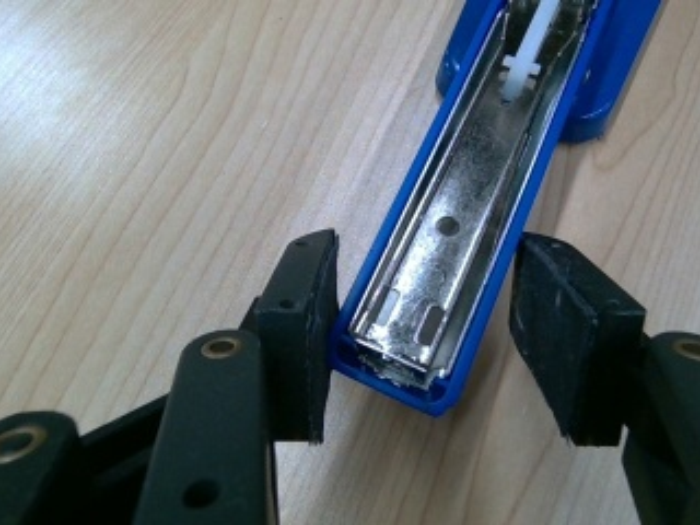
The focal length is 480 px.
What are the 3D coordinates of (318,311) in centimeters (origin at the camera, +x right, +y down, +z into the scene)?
(-0.5, 0.8, 8.2)

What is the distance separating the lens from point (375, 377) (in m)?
0.092

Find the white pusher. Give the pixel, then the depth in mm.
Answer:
(528, 51), 112 mm

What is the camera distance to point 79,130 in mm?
152

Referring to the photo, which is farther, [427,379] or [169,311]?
[169,311]

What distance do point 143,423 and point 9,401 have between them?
8.3cm

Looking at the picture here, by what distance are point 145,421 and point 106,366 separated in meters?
0.066

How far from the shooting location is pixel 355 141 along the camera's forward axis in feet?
0.450

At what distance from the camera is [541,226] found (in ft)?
0.396

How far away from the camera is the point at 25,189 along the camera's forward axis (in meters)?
0.148

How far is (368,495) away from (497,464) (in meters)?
0.030

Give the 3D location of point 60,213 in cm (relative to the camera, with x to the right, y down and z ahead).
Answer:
(-8.5, -1.5, 14.3)

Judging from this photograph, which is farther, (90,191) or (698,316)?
(90,191)

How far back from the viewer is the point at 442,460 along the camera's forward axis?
0.350ft

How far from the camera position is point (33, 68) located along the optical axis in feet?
0.534

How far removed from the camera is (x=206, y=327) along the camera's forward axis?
127 millimetres

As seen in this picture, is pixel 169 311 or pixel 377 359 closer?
pixel 377 359

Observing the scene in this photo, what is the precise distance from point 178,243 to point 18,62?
9.4 centimetres
